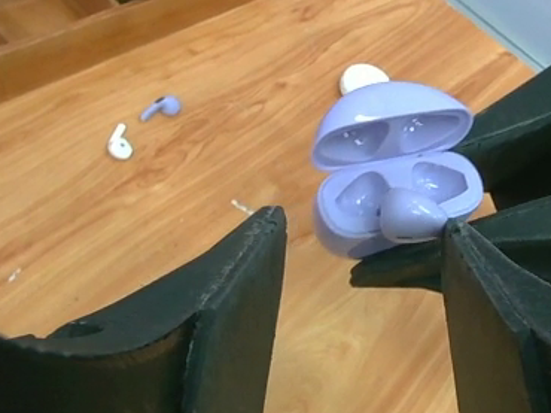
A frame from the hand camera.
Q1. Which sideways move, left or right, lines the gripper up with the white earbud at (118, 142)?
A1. left

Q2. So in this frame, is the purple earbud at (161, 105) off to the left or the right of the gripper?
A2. left

